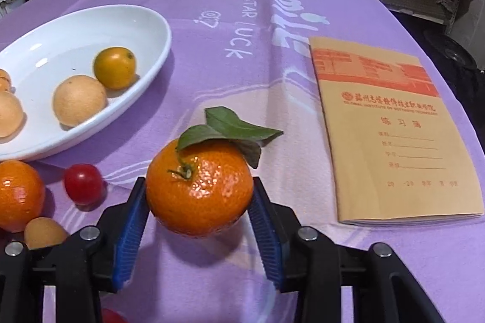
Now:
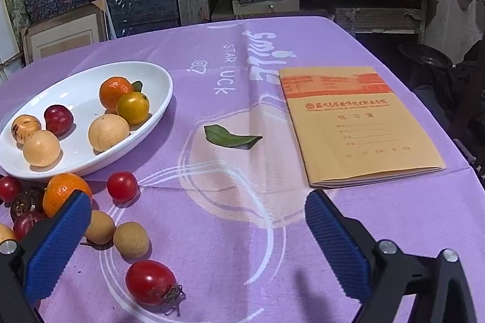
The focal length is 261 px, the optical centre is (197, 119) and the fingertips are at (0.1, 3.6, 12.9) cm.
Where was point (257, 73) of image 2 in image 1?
[282, 38]
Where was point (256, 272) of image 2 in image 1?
out of view
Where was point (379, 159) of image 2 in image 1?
[424, 195]
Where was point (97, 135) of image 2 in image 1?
[60, 106]
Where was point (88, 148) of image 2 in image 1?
[54, 118]
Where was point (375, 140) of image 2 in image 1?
[422, 165]
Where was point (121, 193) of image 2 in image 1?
[80, 194]
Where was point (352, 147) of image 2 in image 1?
[396, 171]
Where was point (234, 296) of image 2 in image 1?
out of view
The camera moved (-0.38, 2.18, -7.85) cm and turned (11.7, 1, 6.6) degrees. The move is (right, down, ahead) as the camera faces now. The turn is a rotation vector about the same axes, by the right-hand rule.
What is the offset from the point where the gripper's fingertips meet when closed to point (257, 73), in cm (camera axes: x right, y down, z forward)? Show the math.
Same point in image 1: (282, 38)
Lens distortion: too large to triangulate
Depth by eye: about 36.4 cm
Right of the camera: about 8.5 cm
Down from the camera: about -6.5 cm
From the fingertips = (right, down, depth) - fingertips = (8.5, -6.5, 36.4) - (0.1, 3.6, 12.9) = (8.4, -10.1, 23.5) cm
If I closed now, would that point be between the fingertips? no
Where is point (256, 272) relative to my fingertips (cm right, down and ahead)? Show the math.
Same point in image 1: out of view, so can't triangulate
Depth by eye: about 14.9 cm
Right of the camera: about 3.9 cm
Down from the camera: about 10.2 cm
From the fingertips = (right, down, depth) - fingertips = (3.9, 10.2, 14.9) - (0.1, 3.6, 12.9) = (3.8, 6.6, 2.0) cm
If I closed now, would that point be between the fingertips? no
